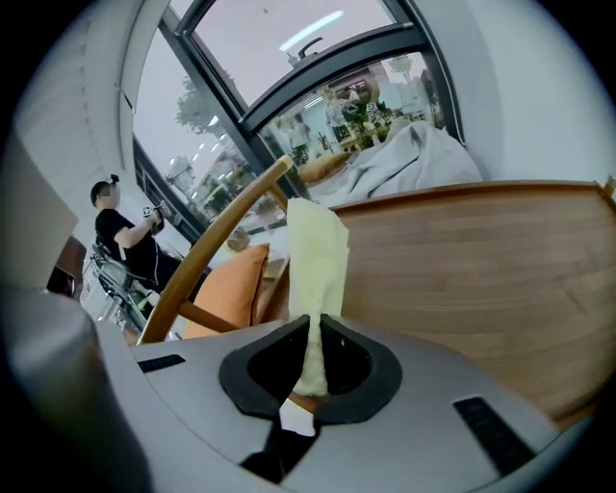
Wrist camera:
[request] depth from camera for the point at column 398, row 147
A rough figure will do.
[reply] Approximately 0.41 meters.
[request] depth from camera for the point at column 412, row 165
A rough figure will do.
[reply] Approximately 0.37 meters.
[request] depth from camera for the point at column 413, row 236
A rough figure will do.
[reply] Approximately 0.17 meters.
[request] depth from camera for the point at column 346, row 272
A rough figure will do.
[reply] Approximately 0.19 meters.
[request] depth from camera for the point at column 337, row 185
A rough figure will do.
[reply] Approximately 0.77 meters.
